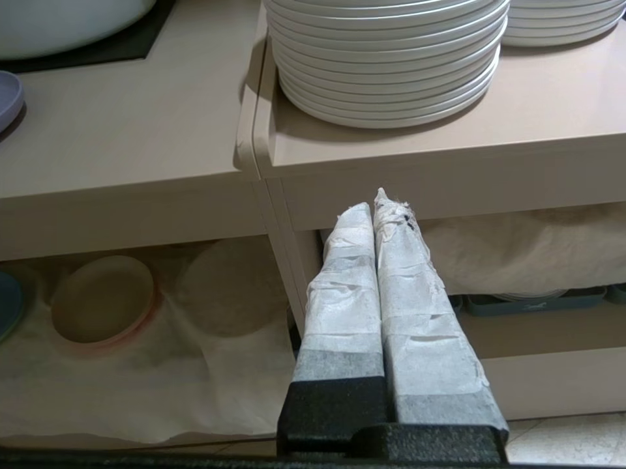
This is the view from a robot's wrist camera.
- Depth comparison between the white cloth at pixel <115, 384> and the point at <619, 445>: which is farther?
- the point at <619, 445>
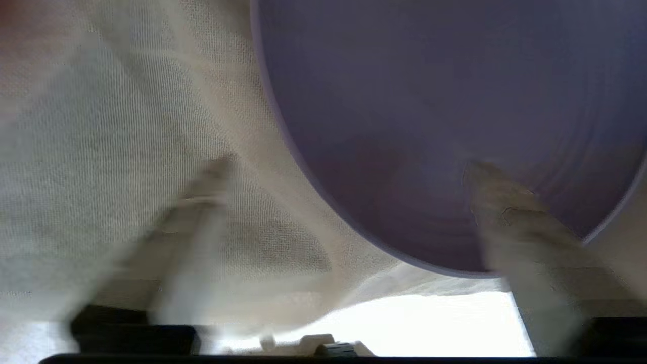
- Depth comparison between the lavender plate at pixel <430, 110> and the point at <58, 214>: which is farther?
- the lavender plate at pixel <430, 110>
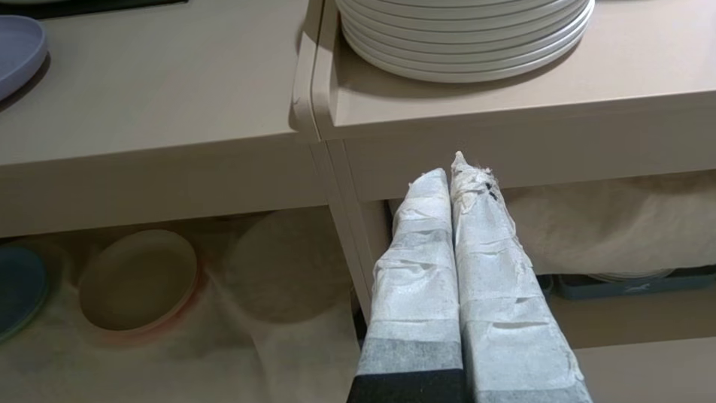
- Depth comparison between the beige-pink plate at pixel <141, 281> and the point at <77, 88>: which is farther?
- the beige-pink plate at pixel <141, 281>
